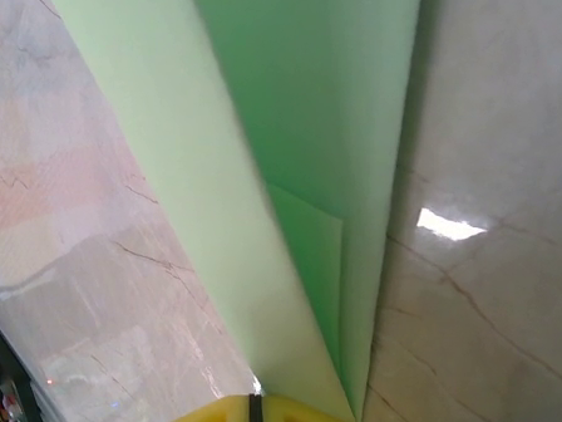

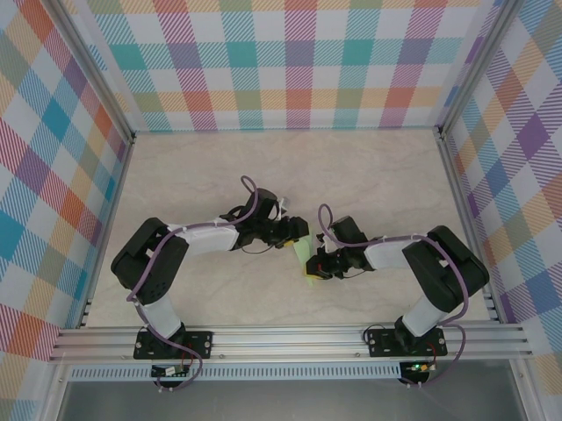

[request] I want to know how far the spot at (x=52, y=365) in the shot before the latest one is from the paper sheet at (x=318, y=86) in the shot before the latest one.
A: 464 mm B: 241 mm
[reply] B
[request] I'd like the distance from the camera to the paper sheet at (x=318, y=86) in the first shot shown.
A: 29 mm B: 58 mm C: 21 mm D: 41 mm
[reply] B
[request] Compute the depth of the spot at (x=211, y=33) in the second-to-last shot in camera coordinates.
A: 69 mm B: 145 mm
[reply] A
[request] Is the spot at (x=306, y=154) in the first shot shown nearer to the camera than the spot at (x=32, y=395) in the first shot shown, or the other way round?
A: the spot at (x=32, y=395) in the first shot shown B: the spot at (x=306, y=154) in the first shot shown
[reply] B
